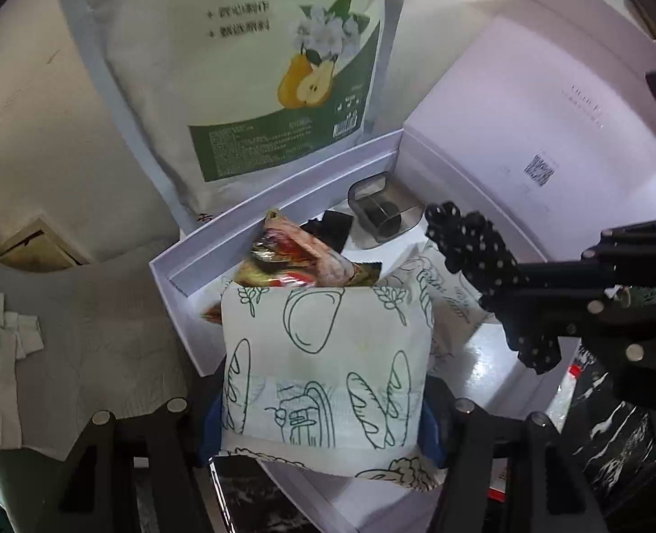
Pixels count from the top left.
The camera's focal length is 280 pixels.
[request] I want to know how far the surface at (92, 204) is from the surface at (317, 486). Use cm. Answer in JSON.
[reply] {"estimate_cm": 61.3}
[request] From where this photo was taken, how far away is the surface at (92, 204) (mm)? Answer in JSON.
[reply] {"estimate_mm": 410}
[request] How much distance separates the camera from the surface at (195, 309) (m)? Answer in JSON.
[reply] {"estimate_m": 0.188}
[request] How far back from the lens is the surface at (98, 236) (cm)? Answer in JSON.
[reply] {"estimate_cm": 48.7}
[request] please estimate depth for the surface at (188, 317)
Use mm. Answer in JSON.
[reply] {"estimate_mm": 163}
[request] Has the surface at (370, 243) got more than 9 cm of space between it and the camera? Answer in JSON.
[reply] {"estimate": true}
